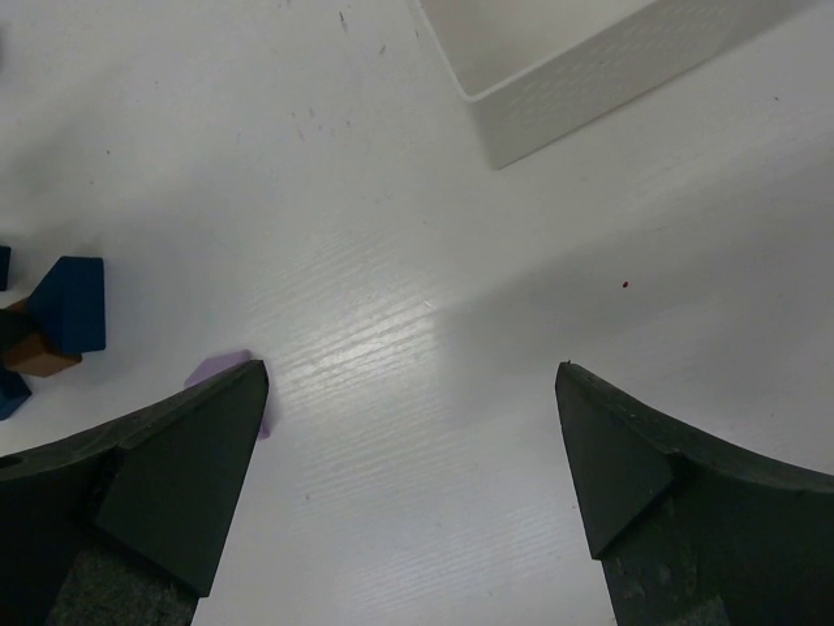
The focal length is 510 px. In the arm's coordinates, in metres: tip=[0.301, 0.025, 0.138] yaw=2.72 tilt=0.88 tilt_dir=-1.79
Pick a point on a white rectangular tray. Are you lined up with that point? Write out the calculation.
White rectangular tray: at (587, 52)
Where the gripper would land if lowered straight down: (474, 342)
Offset right in the image ≈ 0.052 m
Offset up in the image ≈ 0.102 m
Image right, in the arm's axes = (cos(yaw), sin(yaw)) = (cos(2.72), sin(2.72)) = (-0.912, 0.409)
Image up, in the arm's axes = (-sin(yaw), cos(yaw)) = (-0.409, -0.912)
Move = offset right · image right + offset up · image up = 0.052 · (-0.912, 0.409) + 0.102 · (-0.409, -0.912) = (-0.089, -0.072) m
Goal = tip + move = (0.301, 0.025) + (-0.089, -0.072) = (0.212, -0.047) m
Length of the move = √((-0.089)² + (-0.072)²) = 0.114 m
Lined up (within 0.02 m)? 0.114 ≥ 0.02, so no
